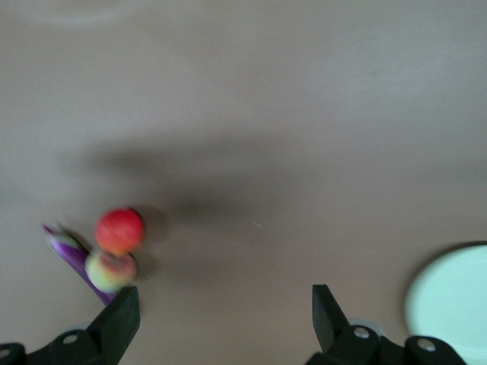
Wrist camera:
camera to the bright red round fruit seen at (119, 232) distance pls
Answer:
about 512mm
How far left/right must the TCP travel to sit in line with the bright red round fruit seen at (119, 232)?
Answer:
left 207mm
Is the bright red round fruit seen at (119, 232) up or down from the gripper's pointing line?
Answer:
down
